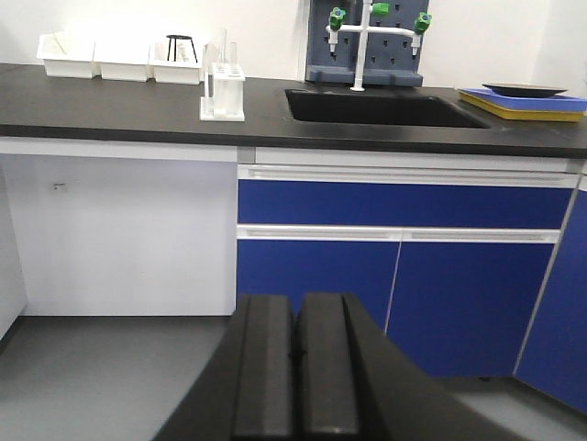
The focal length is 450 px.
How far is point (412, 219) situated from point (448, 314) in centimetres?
29.9

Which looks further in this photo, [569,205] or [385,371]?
[569,205]

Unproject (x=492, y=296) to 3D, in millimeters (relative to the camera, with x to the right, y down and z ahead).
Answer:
(512, 230, 1178)

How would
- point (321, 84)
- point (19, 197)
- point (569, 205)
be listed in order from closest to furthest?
point (569, 205), point (19, 197), point (321, 84)

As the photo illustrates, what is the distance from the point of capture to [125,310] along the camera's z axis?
1.511 meters

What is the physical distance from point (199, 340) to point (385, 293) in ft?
2.027

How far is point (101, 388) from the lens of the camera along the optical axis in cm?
122.9

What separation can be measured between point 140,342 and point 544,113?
1.324 metres

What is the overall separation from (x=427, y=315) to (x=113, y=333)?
0.950 meters

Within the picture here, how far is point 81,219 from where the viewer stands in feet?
4.493

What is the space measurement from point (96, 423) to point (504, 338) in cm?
106.8

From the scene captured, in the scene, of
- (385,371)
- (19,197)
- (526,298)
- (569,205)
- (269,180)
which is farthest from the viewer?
(19,197)

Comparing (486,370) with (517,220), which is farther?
(486,370)

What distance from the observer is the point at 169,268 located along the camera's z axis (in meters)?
1.460

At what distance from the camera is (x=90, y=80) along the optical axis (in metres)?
1.366

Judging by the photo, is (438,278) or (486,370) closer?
(438,278)

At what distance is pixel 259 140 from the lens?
37.27 inches

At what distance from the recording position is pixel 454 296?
3.823ft

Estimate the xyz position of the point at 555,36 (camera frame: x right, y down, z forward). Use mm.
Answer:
(913, -594, 1601)

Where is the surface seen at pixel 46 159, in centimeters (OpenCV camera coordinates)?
(-69.1, -13.3, 128.7)

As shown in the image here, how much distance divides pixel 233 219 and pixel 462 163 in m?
0.693

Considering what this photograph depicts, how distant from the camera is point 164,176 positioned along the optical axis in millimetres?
1336

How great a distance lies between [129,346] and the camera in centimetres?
137.8
